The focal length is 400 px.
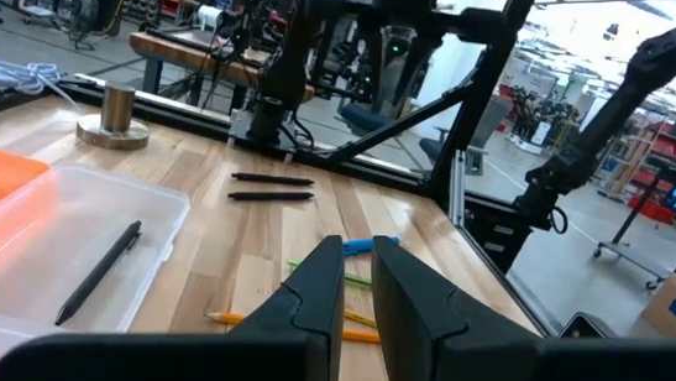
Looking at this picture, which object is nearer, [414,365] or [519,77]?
[414,365]

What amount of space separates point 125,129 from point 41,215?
25.5 centimetres

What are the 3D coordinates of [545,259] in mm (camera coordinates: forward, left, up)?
(3328, -1701, -563)

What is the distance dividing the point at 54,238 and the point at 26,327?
0.455 ft

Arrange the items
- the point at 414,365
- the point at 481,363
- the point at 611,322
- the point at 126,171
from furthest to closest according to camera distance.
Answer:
the point at 611,322
the point at 126,171
the point at 414,365
the point at 481,363

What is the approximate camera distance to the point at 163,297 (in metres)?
0.330

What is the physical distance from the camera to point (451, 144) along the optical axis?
0.784 m

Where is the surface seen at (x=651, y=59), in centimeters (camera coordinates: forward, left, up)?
(71.3, -55.1, 22.9)

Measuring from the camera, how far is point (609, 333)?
1.349 ft

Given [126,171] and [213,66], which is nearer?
[126,171]

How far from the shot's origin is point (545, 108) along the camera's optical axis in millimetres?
4930

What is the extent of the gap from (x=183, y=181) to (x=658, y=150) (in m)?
4.854

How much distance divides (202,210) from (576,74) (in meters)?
5.362

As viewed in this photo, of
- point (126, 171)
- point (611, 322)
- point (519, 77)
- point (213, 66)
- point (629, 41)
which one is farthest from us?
point (519, 77)

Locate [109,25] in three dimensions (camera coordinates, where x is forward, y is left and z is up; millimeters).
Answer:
(4779, 2817, 2031)

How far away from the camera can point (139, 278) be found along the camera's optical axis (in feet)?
1.107

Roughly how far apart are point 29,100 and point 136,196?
36.2 centimetres

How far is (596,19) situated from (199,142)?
17.315ft

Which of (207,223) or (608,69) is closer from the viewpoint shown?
(207,223)

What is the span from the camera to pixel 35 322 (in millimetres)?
264

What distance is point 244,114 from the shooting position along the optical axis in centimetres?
80.8

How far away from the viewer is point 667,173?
355.6cm

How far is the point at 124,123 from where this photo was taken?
1.880ft
